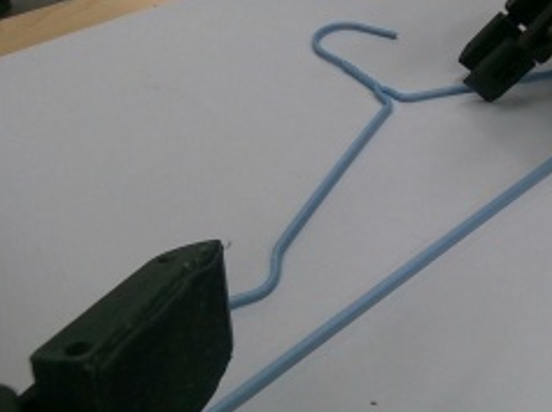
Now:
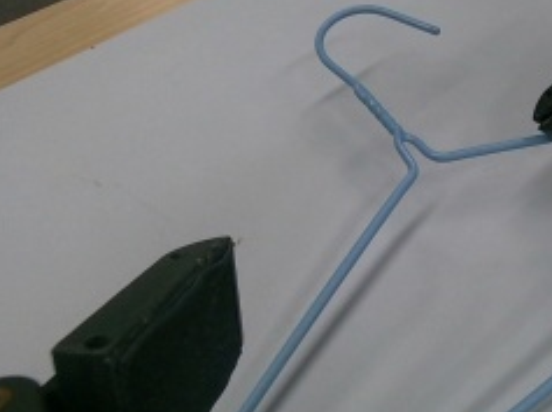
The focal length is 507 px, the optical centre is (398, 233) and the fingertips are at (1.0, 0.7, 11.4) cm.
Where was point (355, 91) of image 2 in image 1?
[343, 68]
